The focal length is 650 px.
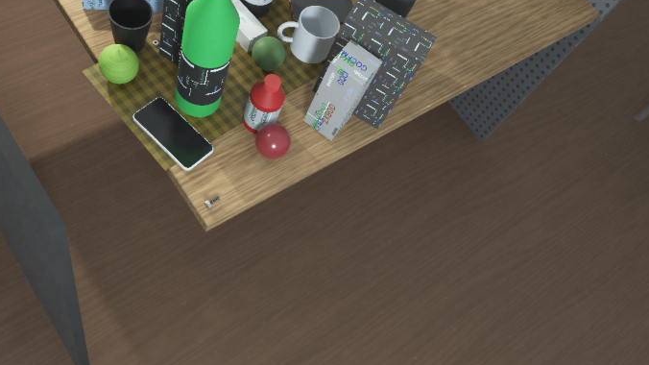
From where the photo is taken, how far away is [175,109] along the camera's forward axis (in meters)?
1.206

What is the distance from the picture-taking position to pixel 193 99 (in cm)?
117.2

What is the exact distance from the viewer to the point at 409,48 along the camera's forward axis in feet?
3.740

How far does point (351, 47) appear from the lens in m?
1.151

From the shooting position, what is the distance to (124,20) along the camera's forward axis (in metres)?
1.240

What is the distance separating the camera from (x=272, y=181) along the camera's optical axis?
1205 millimetres

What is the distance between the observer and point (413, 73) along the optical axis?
1164 mm

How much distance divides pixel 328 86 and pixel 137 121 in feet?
1.162

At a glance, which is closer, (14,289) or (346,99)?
(346,99)

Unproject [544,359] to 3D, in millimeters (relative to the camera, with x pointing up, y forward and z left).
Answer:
(-511, 1911, -634)

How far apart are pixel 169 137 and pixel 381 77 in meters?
0.405

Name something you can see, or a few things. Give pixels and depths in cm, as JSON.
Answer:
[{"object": "phone", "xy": [173, 133], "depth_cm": 118.1}, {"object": "box", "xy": [388, 47], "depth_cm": 114.3}, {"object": "ball", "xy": [273, 141], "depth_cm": 117.2}, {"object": "mug", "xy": [317, 26], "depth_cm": 137.1}]

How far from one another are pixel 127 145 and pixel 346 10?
0.784 m

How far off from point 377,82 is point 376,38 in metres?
0.103

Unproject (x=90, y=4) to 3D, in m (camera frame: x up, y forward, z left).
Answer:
(0.349, 1.252, 0.458)

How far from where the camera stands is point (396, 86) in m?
1.208
